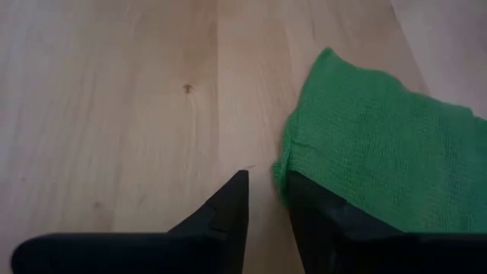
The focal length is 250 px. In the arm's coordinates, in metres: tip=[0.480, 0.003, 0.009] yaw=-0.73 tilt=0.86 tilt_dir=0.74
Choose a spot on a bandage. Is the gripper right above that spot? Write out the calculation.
Bandage: at (374, 152)
Going straight down, the gripper lands at: (267, 183)
Offset right in the picture ≈ 0.056 m
Offset up in the picture ≈ 0.018 m
Picture right, in the arm's axes = (cos(yaw), sin(yaw)) = (cos(-0.73), sin(-0.73)) = (0.745, -0.667)
Picture up, in the arm's axes = (-sin(yaw), cos(yaw)) = (0.667, 0.745)
Move = offset right × picture right + offset up × picture up = 0.056 × (0.745, -0.667) + 0.018 × (0.667, 0.745) = (0.054, -0.024) m
Target = tip + move = (0.480, 0.003) + (0.054, -0.024) = (0.534, -0.021) m
Length of the move = √(0.054² + (-0.024)²) = 0.059 m
Lined up (within 0.02 m)? 0.059 ≥ 0.02, so no
